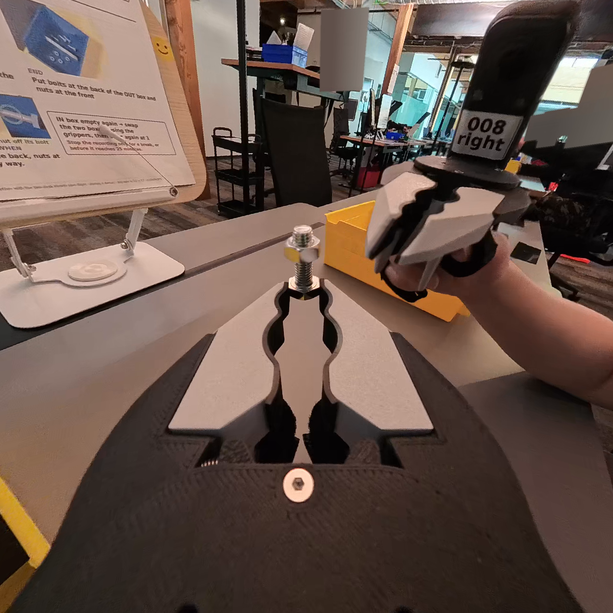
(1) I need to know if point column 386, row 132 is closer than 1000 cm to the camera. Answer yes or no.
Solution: yes
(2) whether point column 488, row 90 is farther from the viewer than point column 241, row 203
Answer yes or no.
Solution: no
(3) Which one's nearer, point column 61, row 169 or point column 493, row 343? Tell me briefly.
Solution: Point column 61, row 169 is the nearer one.
